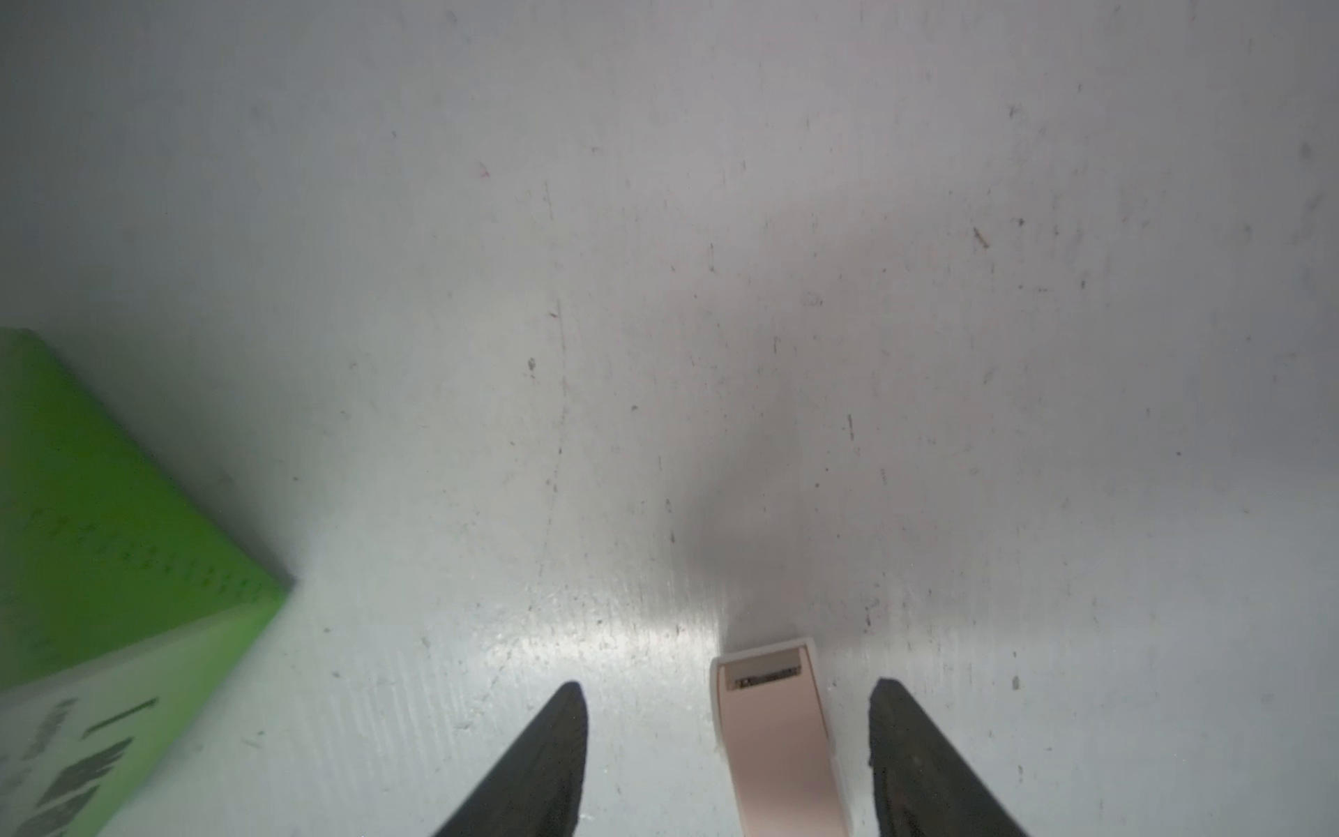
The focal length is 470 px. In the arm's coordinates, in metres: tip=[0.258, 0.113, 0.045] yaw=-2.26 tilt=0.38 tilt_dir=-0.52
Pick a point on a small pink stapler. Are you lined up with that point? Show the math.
Small pink stapler: at (778, 739)
Where the gripper would land: (727, 626)
Error right in the picture ≈ 0.012 m
Error up in the picture ≈ -0.018 m
Picture right, in the arm's axes = (cos(yaw), sin(yaw)) = (cos(-2.26), sin(-2.26)) = (-0.636, -0.772)
Picture up, in the arm's axes = (-sin(yaw), cos(yaw)) = (0.772, -0.636)
Move = error right * picture right + error up * picture up = 0.012 * (-0.636, -0.772) + (-0.018) * (0.772, -0.636) = (-0.022, 0.002) m
Target = tip + move = (0.258, 0.113) + (-0.022, 0.002) = (0.236, 0.115) m
Distance to move = sqrt((-0.022)^2 + 0.002^2) = 0.022 m
Lined up (within 0.02 m)? 0.022 >= 0.02, so no
